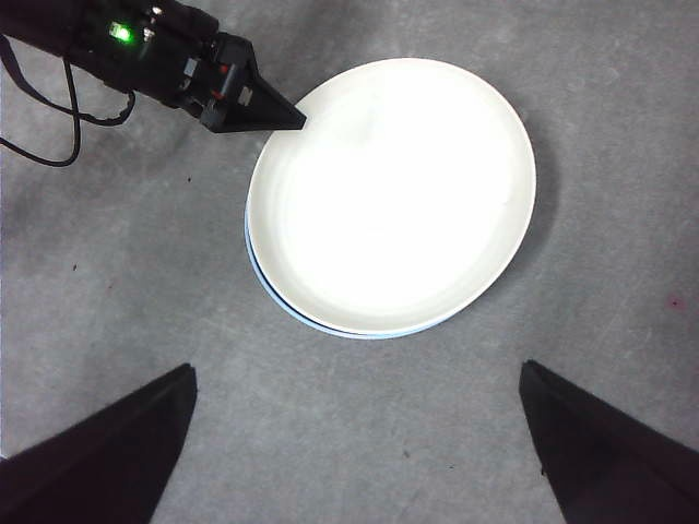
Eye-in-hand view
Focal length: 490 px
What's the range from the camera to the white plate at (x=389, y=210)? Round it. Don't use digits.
Fourteen inches.
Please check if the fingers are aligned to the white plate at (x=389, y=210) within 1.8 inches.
Yes.
